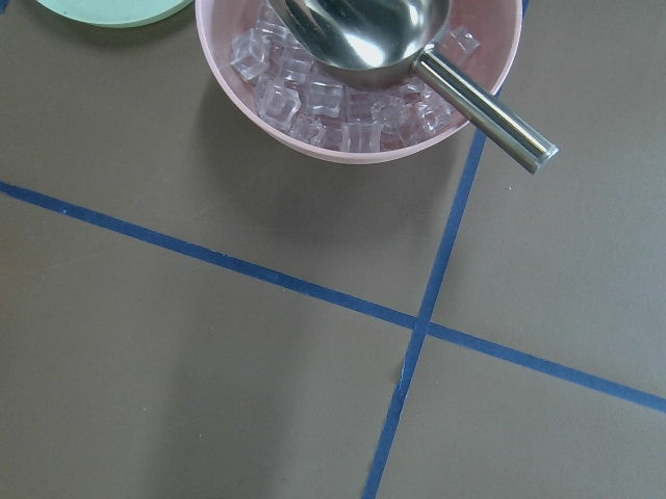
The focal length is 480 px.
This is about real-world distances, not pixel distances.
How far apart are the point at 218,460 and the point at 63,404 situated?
0.397 ft

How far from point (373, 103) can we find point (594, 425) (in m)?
0.29

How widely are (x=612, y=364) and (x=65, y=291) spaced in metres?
0.42

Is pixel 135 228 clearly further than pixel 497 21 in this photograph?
Yes

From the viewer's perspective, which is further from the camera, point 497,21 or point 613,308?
point 613,308

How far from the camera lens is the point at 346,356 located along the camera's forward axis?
1.198 ft

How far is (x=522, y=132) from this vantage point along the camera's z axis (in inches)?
10.39

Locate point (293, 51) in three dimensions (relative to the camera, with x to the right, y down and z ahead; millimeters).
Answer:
(-28, -138, 337)

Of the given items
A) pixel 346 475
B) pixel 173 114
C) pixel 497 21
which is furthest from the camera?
pixel 173 114

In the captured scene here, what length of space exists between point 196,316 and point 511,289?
0.799 ft

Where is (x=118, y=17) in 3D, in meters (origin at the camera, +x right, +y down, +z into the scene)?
(-0.171, -0.183, 0.380)

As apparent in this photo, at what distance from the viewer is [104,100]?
380 mm

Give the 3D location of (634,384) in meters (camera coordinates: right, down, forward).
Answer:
(0.231, 0.105, 0.370)

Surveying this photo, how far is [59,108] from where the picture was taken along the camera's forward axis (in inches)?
14.89

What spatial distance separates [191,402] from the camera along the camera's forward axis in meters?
0.36

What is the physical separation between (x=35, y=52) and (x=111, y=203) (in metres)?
0.14

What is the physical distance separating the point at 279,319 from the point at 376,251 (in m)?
0.09

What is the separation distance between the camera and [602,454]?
1.192 feet

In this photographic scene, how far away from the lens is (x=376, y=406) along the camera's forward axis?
1.188ft

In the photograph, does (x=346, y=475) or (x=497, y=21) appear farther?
(x=346, y=475)

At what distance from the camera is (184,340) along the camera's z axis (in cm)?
36.3

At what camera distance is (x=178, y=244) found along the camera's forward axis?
1.213 ft

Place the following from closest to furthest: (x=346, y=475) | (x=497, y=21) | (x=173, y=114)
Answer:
1. (x=497, y=21)
2. (x=346, y=475)
3. (x=173, y=114)
